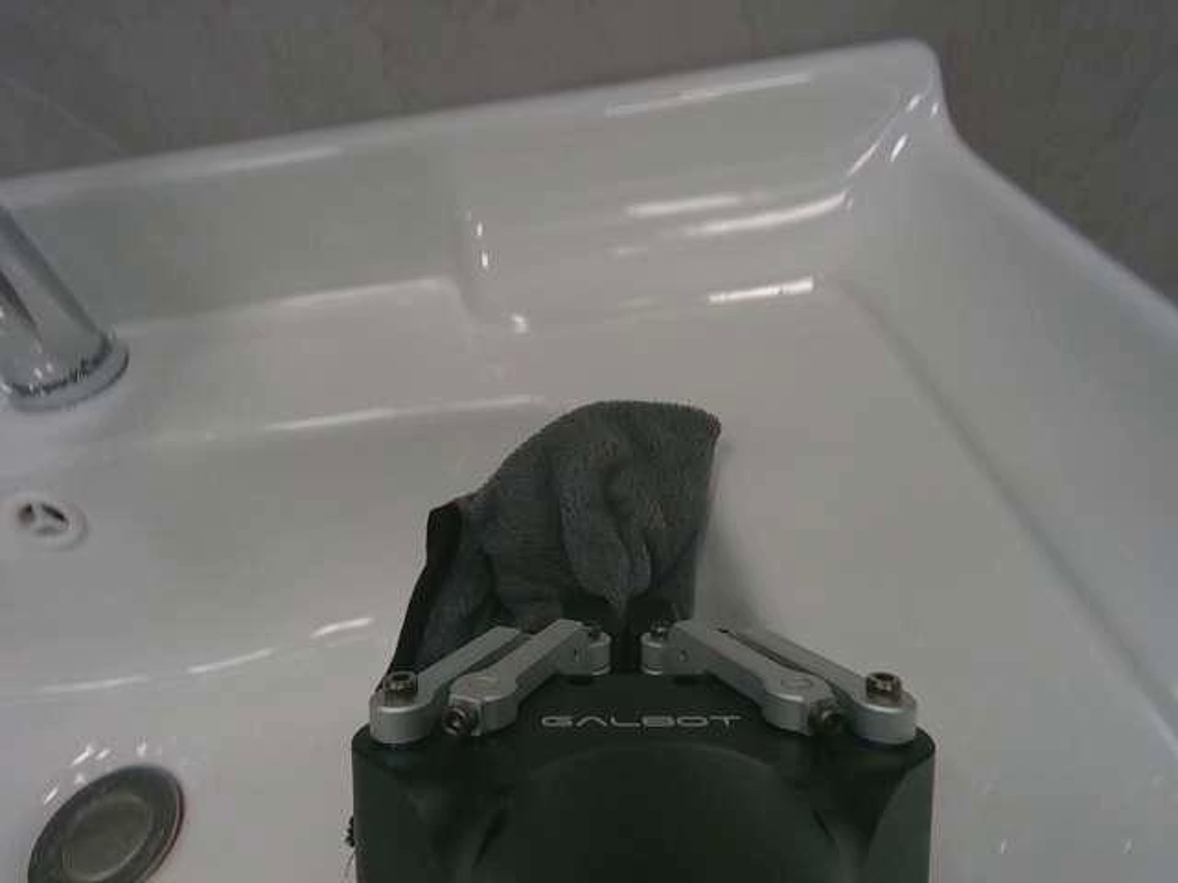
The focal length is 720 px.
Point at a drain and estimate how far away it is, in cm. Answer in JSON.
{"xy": [116, 828], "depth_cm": 29.4}
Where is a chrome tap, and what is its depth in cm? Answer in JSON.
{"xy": [59, 357], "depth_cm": 29.2}
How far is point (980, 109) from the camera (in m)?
0.339
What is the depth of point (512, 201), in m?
0.328
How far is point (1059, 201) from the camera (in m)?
0.377
